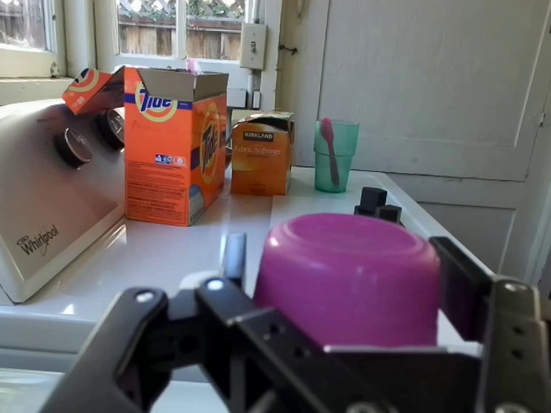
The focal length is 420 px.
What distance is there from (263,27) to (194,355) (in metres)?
1.116

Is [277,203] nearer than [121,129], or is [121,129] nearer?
[121,129]

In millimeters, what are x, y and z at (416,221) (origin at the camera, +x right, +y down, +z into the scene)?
(234, 25, 714)

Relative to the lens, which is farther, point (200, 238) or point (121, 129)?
point (121, 129)

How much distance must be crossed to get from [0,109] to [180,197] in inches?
9.59

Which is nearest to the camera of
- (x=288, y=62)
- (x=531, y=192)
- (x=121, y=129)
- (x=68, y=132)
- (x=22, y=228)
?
(x=22, y=228)

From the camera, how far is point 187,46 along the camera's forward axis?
124.4 centimetres

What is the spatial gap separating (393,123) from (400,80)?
0.395 ft

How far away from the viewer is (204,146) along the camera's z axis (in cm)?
64.4

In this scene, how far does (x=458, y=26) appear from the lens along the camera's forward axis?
116.9 centimetres

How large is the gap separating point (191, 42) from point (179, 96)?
0.776 metres

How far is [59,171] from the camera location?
19.89 inches

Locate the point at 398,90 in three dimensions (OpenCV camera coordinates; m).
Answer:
(0.347, -0.331, 1.219)

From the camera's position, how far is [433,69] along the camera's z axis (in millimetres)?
1202

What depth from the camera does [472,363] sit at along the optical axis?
92 mm

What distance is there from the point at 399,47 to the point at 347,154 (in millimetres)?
513

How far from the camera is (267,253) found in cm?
13.5

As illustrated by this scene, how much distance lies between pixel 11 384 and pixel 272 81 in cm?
100.2

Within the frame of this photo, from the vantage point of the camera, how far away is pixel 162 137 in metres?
0.578

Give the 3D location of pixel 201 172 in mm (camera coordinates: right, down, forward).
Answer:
(-114, -52, 645)

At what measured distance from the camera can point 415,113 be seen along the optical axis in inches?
48.71

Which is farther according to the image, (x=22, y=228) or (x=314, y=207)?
(x=314, y=207)

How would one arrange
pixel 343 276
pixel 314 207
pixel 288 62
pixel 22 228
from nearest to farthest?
pixel 343 276, pixel 22 228, pixel 314 207, pixel 288 62
